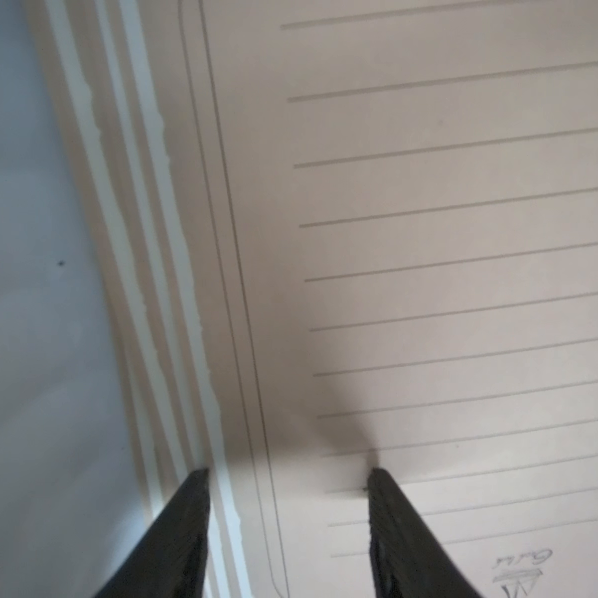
Guess how far the paper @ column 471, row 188 is from the lens. (Unit: centimetres) -> about 7.4 centimeters
What's the sideways correction so the jaws line up with the paper? (Unit: centimetres) -> right by 4.0 centimeters
Based on the wrist camera, what up or down move of the end effector aligns it with the paper? (Unit: centimetres) -> up by 7.5 centimeters
